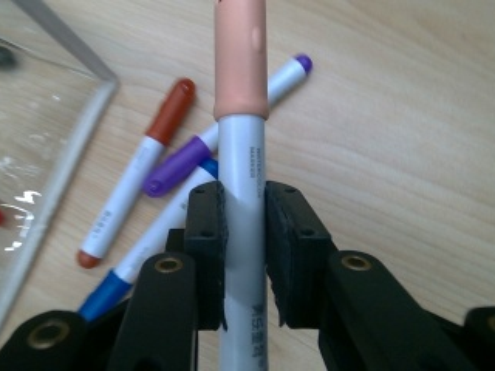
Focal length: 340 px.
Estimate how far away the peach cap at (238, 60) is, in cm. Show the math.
Physical span ≈ 1.7 cm
Opposite edges: (215, 60), (266, 60)
Span in the image = 266 - 215 = 51 px
Distance = focal length * physical span / span in the image = 340 * 1.7 / 51 = 11.3 cm
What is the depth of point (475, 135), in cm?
21.1
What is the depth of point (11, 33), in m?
0.254
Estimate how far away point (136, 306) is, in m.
0.060
